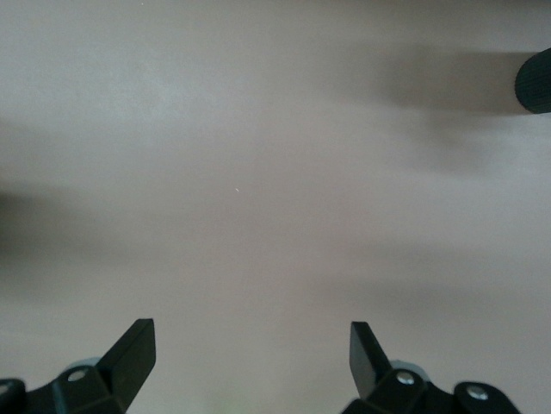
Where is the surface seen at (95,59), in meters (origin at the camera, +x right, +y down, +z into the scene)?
(-0.298, -0.243, 0.542)

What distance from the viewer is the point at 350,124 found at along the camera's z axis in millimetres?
545

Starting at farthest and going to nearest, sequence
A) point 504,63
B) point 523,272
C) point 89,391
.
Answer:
point 523,272 > point 504,63 > point 89,391

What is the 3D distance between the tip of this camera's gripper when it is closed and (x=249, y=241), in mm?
424

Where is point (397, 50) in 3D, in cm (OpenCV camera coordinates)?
(18.9, -24.9, 52.3)

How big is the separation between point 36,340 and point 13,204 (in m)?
0.27

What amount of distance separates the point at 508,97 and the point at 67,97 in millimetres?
723

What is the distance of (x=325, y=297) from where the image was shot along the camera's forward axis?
1.966 feet

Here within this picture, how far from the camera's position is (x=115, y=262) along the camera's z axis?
0.60 m

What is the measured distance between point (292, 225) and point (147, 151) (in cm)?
27.7

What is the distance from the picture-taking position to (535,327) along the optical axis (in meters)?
0.59

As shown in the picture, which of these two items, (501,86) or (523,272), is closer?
(501,86)

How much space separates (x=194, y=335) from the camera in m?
0.62

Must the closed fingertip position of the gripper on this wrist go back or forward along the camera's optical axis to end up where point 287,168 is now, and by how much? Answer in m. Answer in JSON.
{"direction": "forward", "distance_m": 0.398}

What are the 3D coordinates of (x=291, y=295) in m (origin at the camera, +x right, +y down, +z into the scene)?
(0.025, 0.157, 0.601)

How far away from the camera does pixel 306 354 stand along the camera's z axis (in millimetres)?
621

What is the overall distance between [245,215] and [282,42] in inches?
11.28

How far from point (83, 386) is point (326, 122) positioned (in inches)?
19.90

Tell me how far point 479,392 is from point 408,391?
19mm

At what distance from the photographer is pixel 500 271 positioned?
57.9 cm

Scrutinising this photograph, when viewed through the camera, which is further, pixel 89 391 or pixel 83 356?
pixel 83 356

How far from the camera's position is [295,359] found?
62.3 centimetres

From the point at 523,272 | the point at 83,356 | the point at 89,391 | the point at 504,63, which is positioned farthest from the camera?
the point at 83,356

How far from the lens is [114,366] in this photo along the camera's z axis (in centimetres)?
11.3

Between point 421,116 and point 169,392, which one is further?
point 169,392

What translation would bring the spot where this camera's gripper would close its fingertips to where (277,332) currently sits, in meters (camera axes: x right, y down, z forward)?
(0.011, 0.170, 0.451)

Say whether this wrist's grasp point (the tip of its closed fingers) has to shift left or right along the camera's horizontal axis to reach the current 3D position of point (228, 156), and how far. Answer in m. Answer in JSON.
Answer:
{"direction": "left", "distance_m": 0.072}
